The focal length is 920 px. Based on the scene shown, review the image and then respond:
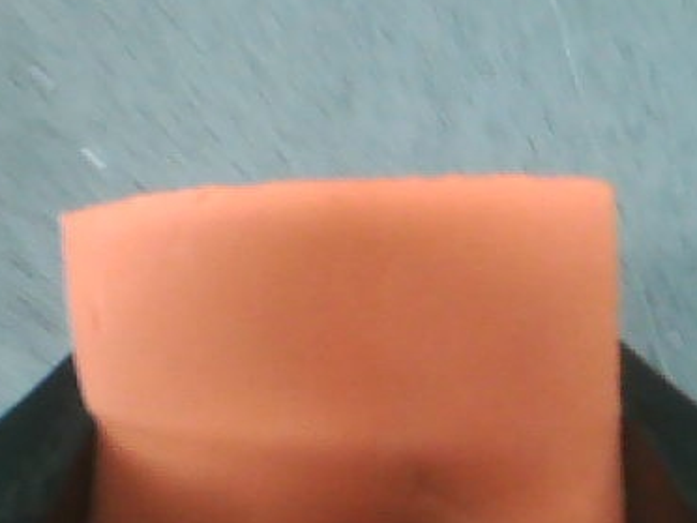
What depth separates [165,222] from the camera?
88mm

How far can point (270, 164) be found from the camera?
282 mm

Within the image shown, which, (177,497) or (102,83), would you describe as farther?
(102,83)

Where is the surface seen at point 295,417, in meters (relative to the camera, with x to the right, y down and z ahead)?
(-0.005, 0.014, 0.087)

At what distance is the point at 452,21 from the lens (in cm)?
30.5

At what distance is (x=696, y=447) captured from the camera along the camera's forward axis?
3.42 inches

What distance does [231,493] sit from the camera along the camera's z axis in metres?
0.088

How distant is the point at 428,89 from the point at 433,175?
0.032m

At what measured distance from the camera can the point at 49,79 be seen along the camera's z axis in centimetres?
28.8

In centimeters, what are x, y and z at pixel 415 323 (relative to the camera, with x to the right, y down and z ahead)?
(0.6, 0.6, 8.6)

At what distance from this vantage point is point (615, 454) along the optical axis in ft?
0.299

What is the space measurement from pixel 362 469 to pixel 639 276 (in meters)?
0.205

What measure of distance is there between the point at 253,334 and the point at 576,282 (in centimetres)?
3.1

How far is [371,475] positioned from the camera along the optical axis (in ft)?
0.285

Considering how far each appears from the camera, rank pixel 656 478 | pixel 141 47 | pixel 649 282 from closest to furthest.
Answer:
pixel 656 478
pixel 649 282
pixel 141 47

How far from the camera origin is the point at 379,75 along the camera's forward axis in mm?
296

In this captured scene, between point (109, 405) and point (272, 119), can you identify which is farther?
point (272, 119)

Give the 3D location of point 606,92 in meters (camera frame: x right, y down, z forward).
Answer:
(0.084, -0.055, 0.298)

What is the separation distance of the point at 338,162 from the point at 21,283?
98 millimetres

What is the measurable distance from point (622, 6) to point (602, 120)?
4.8cm

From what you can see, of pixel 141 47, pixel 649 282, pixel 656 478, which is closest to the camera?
pixel 656 478

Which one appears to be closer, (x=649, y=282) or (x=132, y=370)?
(x=132, y=370)
